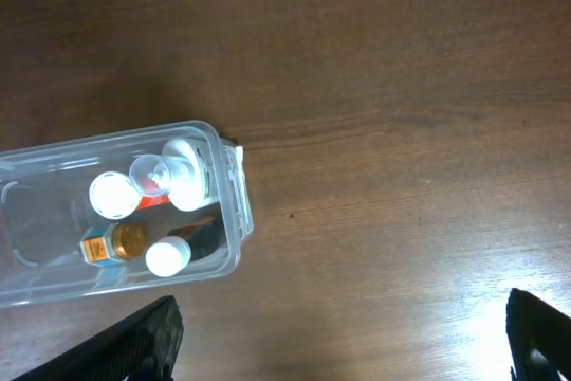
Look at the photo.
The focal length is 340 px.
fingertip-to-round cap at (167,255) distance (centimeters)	22.4
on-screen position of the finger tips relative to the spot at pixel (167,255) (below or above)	below
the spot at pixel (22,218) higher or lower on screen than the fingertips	higher
